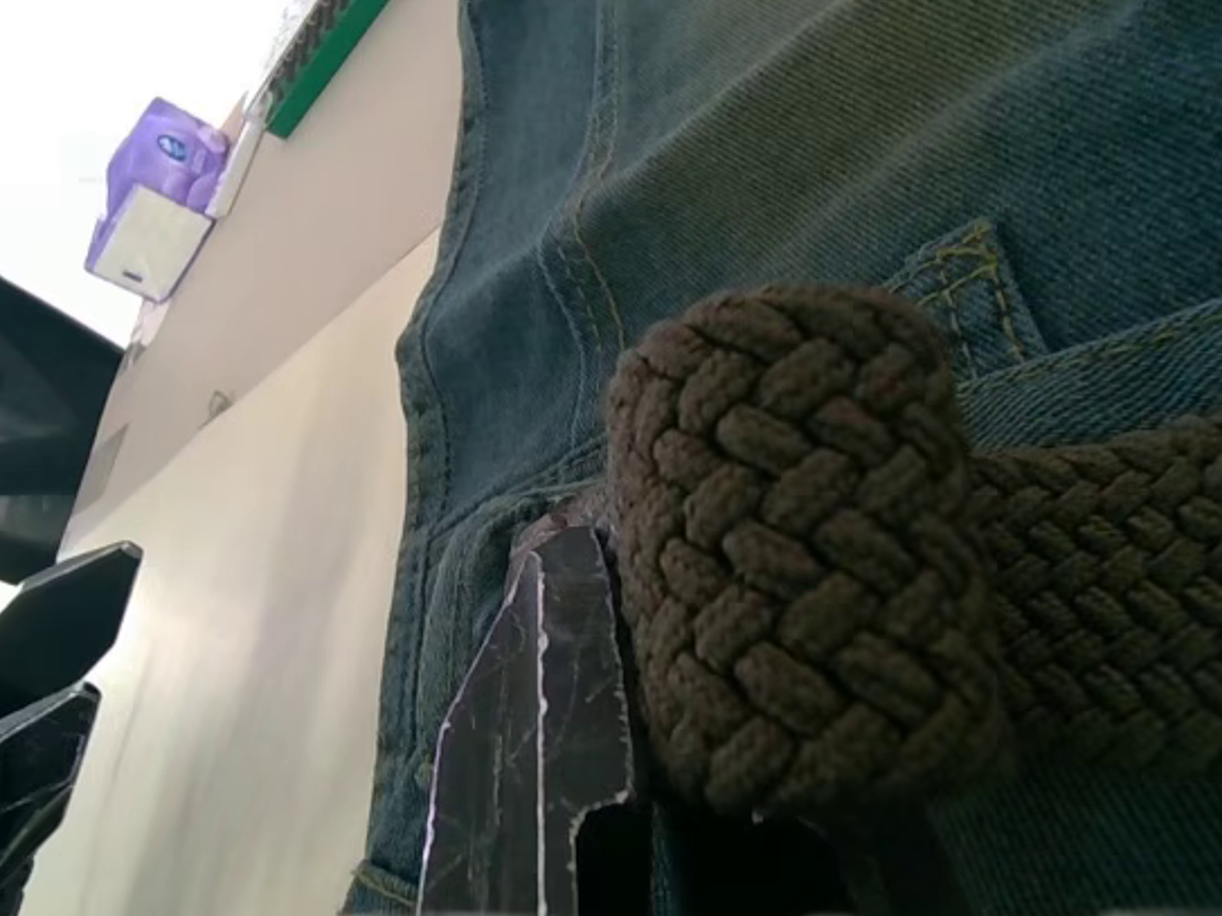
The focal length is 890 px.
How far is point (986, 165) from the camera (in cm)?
12.4
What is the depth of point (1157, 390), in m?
0.093
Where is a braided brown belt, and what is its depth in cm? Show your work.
Pixel: (876, 611)
Edges: (946, 356), (946, 791)
Apparent span = 791 - 356 = 435 px
Actual span: about 3.0 cm
Depth = focal length * actual span / apparent span = 890 * 3.0 / 435 = 6.1 cm
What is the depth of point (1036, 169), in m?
0.116
